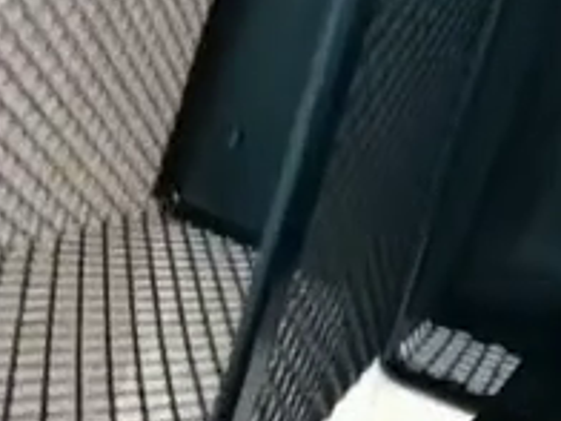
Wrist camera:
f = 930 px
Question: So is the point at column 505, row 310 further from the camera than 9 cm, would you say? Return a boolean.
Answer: True

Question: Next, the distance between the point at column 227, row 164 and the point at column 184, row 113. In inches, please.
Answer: 0.5 in

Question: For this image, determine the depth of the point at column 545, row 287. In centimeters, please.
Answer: 15.4 cm

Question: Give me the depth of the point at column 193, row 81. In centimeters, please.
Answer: 17.6 cm

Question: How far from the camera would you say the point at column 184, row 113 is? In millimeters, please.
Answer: 177 mm

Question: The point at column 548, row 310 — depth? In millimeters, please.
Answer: 154 mm

